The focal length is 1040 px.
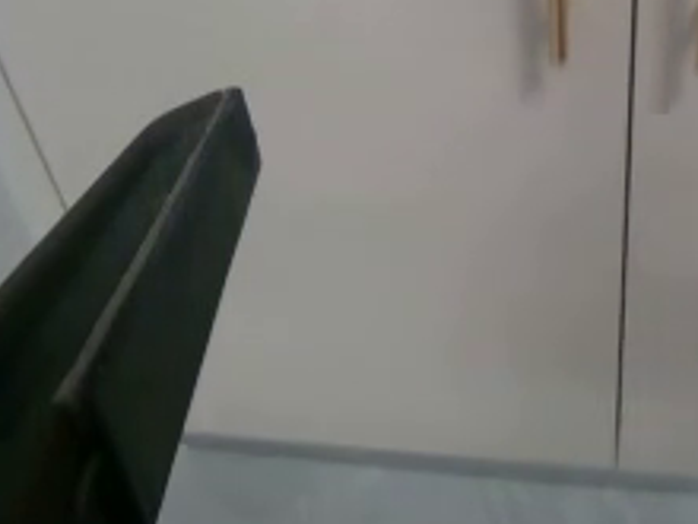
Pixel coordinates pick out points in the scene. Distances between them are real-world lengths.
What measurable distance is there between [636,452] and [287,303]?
32.9 cm

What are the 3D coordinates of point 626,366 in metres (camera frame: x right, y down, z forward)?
(0.217, 0.083, 0.805)

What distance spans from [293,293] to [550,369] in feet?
0.686

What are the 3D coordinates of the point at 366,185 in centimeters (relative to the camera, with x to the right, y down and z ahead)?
(1.3, -5.2, 71.5)

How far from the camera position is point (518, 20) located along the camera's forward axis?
0.582 m

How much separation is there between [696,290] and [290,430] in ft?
1.333

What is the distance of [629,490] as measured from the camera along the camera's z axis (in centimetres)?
103.4

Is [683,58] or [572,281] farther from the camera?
[572,281]

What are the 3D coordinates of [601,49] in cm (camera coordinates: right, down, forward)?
(14.4, -12.3, 58.2)

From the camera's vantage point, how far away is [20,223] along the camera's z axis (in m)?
0.825

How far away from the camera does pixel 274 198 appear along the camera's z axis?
74.3 centimetres

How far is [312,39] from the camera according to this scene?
631 mm

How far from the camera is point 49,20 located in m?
0.674

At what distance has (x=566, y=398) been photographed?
0.854m

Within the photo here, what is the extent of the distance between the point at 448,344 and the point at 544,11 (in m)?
0.331

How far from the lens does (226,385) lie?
3.077 feet

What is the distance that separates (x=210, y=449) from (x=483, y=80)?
25.70 inches

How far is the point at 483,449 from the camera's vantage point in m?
0.936

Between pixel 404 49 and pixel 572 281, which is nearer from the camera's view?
pixel 404 49

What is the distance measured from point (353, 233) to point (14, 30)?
0.824 feet
